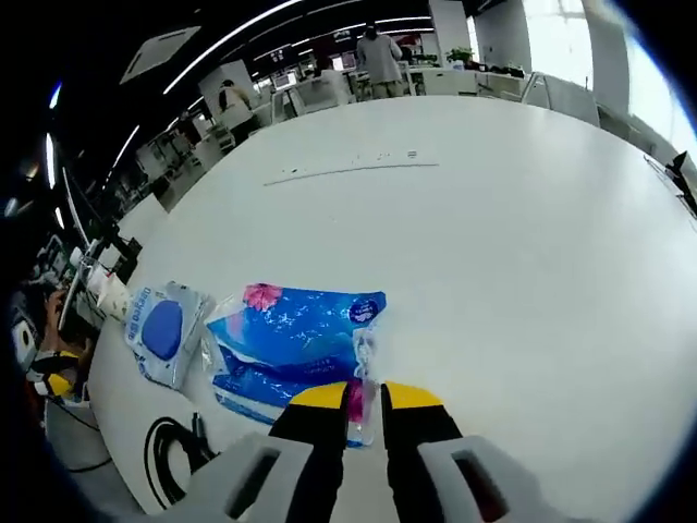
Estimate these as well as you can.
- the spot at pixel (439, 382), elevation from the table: 0 mm
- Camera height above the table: 149 mm
